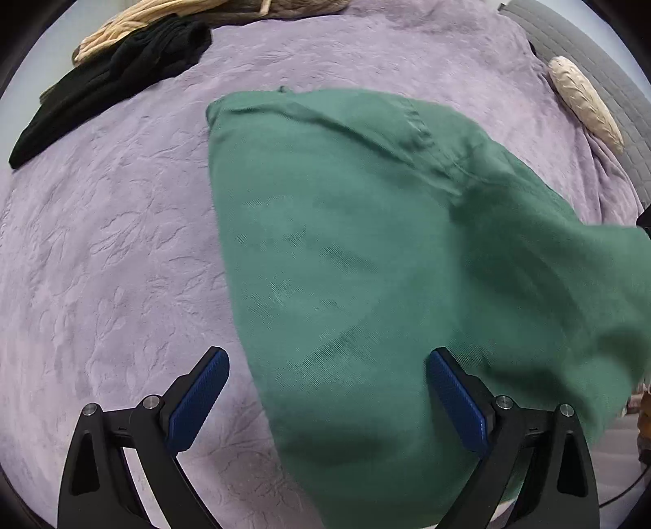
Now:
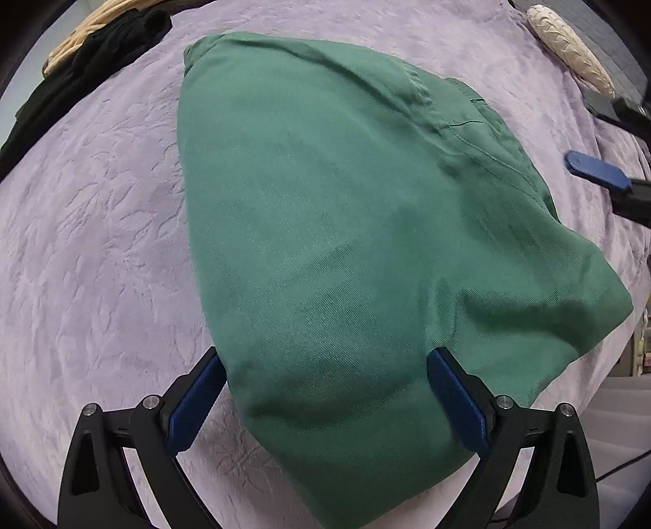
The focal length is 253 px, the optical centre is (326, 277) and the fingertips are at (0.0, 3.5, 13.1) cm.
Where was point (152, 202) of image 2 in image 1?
[206, 251]
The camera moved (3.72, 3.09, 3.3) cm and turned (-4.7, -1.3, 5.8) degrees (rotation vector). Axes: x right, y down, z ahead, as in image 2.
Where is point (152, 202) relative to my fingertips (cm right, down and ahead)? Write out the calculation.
Same point in image 1: (206, 251)
Lens distortion: too large to triangulate
Depth by eye ~ 15.3 cm
Right of the camera ~ -13.2 cm
Down from the camera ~ -5.8 cm
From the fingertips = (right, down, depth) - fingertips = (-13.2, -5.8, 15.3) - (0.0, 3.5, 13.1) = (-13.2, -9.3, 2.2) cm
Between the fingers? no
